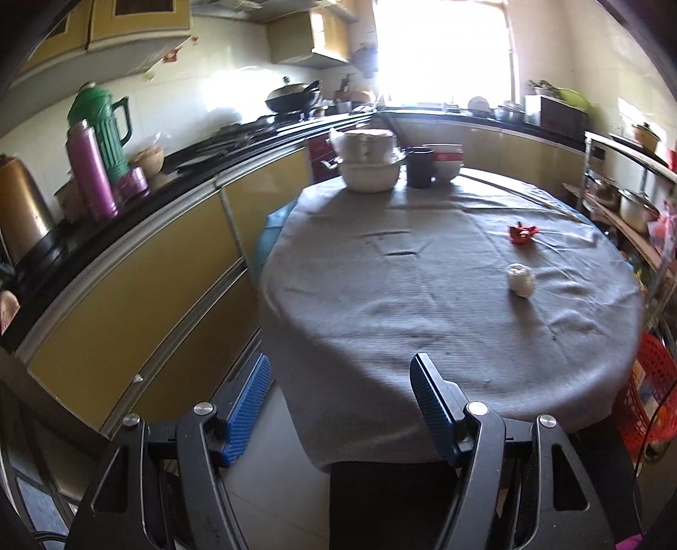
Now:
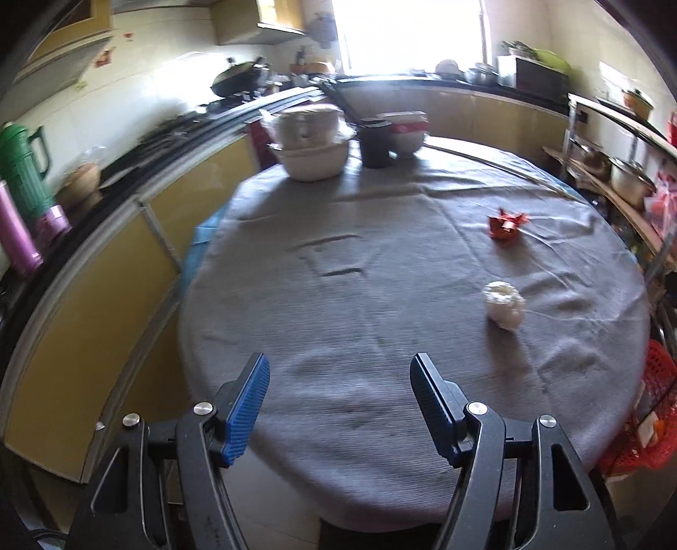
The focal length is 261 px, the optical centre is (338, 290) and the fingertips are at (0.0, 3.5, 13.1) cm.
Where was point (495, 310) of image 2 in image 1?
[514, 280]
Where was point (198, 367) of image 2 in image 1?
[281, 308]
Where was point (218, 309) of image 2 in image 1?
[297, 271]
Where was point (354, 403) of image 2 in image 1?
[418, 332]
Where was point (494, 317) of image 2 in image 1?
[514, 287]
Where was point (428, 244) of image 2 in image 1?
[463, 242]
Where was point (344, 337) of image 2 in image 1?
[406, 293]
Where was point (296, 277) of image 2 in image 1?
[364, 254]
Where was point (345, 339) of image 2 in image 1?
[407, 294]
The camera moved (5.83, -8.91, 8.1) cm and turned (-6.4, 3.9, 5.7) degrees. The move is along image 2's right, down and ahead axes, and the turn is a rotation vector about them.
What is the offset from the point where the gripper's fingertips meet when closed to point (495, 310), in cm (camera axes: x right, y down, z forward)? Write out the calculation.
Same point in image 1: (514, 280)
Lens distortion: too large to triangulate
Depth ≈ 22.3 cm
Right of the camera ≈ 15.5 cm
Down from the camera ≈ 2.0 cm
From the fingertips = (right, down, depth) - fingertips = (15.5, 2.0, 22.3) - (0.0, 3.5, 13.1) = (15.5, -1.5, 9.2) cm
If I closed now, would that point be between the fingertips? no
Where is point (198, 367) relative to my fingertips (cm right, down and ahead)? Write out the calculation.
Same point in image 1: (281, 308)
Lens distortion: too large to triangulate
Depth ≈ 24.9 cm
Right of the camera ≈ -15.4 cm
Down from the camera ≈ 8.4 cm
From the fingertips = (right, down, depth) - fingertips = (-15.4, 8.4, 24.9) - (0.0, 3.5, 13.1) = (-15.4, 4.9, 11.8) cm
If I closed now, would that point be between the fingertips? no
